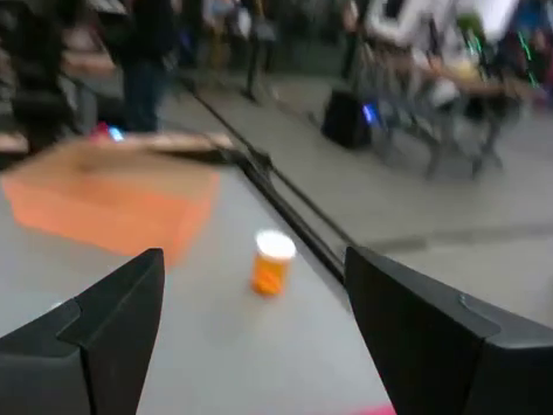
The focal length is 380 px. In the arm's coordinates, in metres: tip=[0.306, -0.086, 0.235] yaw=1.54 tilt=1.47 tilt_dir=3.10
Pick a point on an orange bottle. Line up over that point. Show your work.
Orange bottle: pixel (272, 263)
Spot straight below the gripper: below the picture
Error right in the picture ≈ 0.060 m
Error up in the picture ≈ 0.246 m
Picture right, in the arm's axes = (cos(yaw), sin(yaw)) = (cos(1.54), sin(1.54)) = (0.031, 1.000)
Picture up, in the arm's axes = (-sin(yaw), cos(yaw)) = (-1.000, 0.031)
Move = error right · picture right + error up · picture up = 0.060 · (0.031, 1.000) + 0.246 · (-1.000, 0.031) = (-0.244, 0.068) m
New position = tip + move = (0.306, -0.086) + (-0.244, 0.068) = (0.062, -0.018) m
Distance to move = √((-0.244)² + 0.068²) = 0.253 m
Already lined up (within 0.02 m)? 0.253 ≥ 0.02, so no
